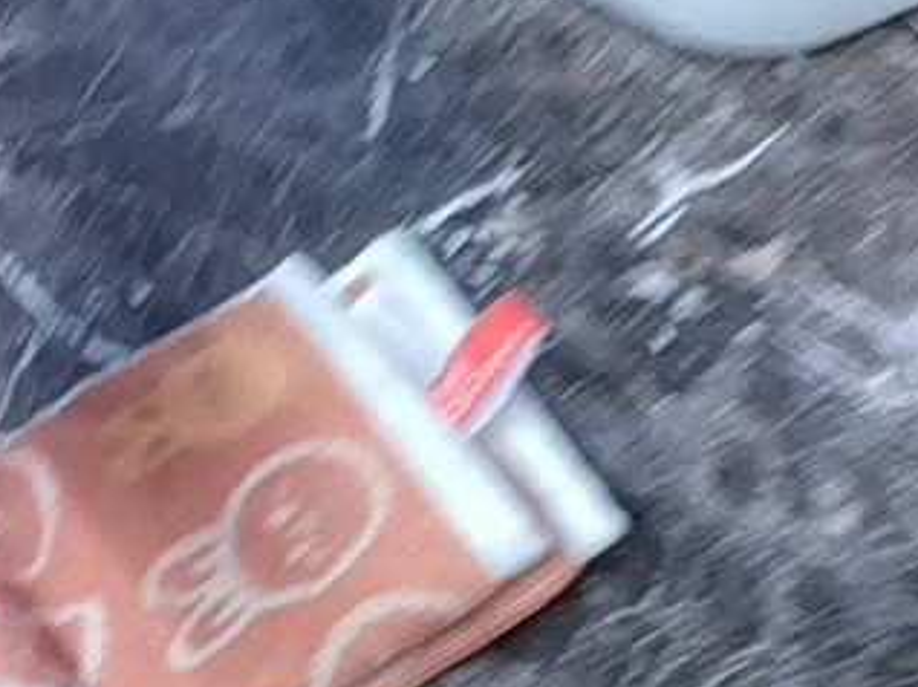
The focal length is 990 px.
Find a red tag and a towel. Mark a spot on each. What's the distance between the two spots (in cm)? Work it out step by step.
Red tag: at (489, 365), depth ≈ 24.2 cm
Towel: at (148, 593), depth ≈ 22.8 cm
Gap across the image ≈ 10.2 cm
Depth gap = 24.2 - 22.8 = 1.4 cm
Distance = √(gap across the image² + depth gap²) = √(10.2² + 1.4²) = 10.3 cm
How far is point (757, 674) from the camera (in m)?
0.217
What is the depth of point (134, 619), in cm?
22.4
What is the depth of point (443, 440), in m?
0.234
